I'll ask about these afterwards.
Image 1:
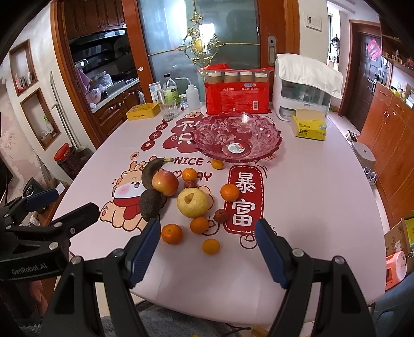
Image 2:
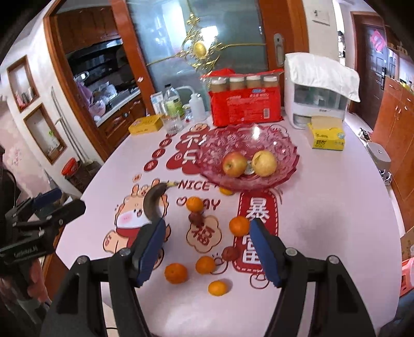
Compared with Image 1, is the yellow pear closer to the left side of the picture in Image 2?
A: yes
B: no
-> B: no
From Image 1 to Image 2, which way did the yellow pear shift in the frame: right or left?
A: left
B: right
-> B: right
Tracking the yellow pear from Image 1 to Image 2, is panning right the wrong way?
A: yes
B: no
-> B: no
